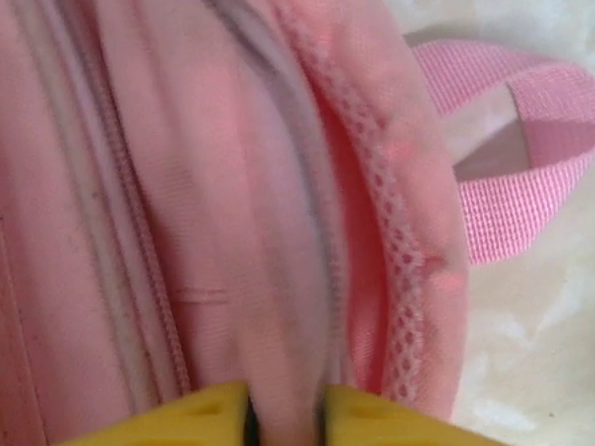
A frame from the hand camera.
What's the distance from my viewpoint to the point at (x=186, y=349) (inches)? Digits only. 4.9
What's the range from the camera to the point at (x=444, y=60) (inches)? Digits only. 5.9
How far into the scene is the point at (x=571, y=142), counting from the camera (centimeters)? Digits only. 14.7
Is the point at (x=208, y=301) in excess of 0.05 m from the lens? Yes
